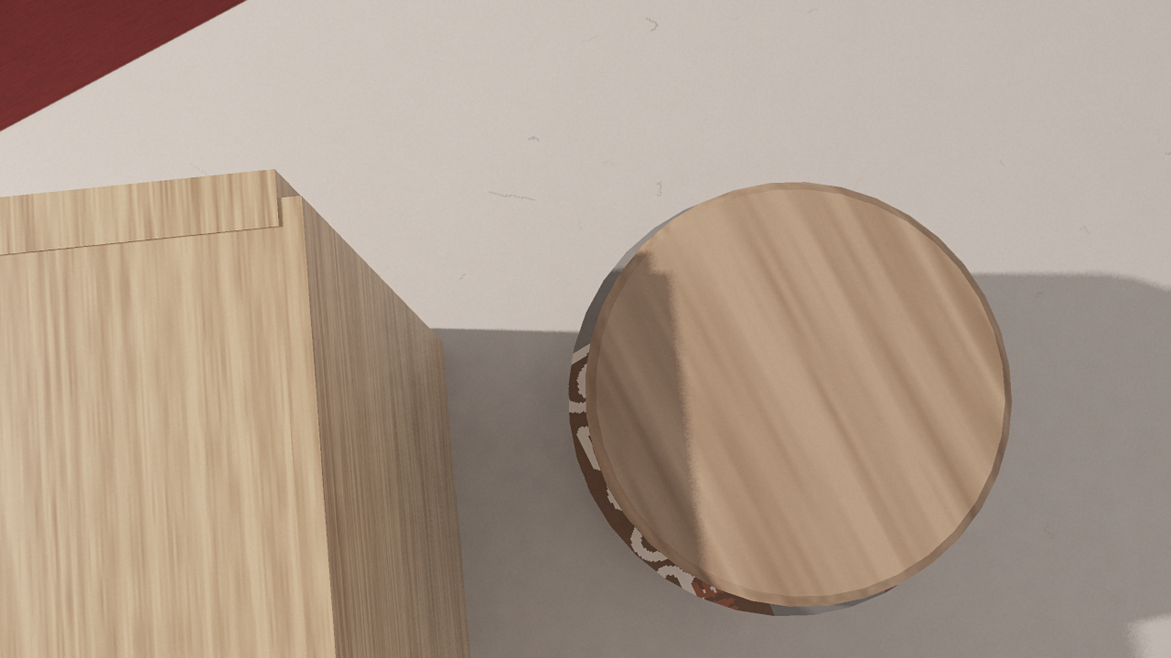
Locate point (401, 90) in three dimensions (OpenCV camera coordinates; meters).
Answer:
(-0.054, -0.070, 0.350)

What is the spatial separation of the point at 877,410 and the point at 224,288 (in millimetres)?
119

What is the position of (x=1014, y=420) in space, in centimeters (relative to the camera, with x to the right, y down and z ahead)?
(12.1, 2.6, 33.6)

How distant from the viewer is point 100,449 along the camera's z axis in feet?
0.555

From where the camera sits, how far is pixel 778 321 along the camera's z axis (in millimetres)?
224

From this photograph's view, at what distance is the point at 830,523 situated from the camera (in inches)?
8.60

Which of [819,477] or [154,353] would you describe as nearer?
[154,353]

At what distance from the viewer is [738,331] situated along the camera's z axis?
0.223m

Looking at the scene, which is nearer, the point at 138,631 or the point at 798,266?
the point at 138,631

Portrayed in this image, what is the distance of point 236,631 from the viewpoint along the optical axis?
166mm

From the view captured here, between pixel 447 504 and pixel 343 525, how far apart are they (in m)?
0.134

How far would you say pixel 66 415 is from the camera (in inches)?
6.68

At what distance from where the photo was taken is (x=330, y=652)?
0.165 meters

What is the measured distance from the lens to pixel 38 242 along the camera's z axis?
0.567 ft

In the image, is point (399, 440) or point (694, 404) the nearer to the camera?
point (694, 404)

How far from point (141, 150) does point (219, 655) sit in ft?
0.728

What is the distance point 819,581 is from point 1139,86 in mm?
214
